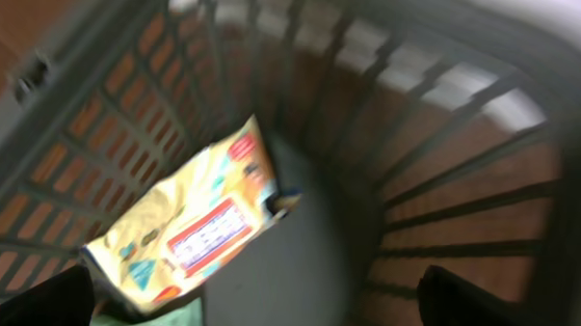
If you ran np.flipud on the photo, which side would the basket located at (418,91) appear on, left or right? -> right
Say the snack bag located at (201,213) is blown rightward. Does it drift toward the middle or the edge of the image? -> the middle
